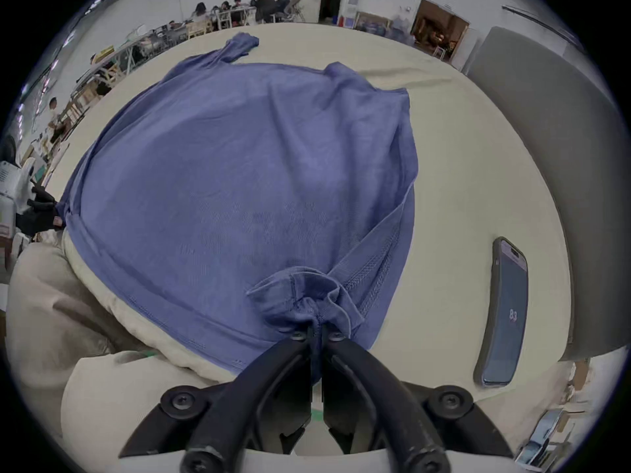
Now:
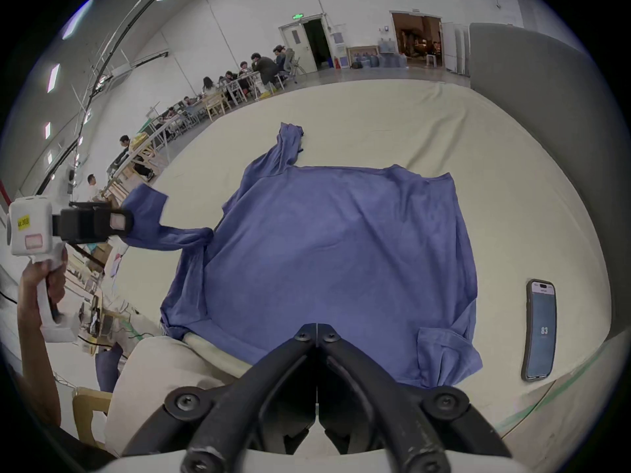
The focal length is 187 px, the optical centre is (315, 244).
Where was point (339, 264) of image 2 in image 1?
[212, 136]
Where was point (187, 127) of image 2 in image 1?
[161, 50]
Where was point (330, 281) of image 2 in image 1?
[193, 154]
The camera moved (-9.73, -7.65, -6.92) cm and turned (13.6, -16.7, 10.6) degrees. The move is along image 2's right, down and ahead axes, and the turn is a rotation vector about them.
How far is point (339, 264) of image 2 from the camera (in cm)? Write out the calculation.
In image 1: (212, 136)
Lens distortion: too large to triangulate
Depth ≈ 25.6 cm
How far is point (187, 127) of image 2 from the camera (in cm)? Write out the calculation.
In image 1: (161, 50)
Lens distortion: too large to triangulate
Depth ≈ 454.2 cm
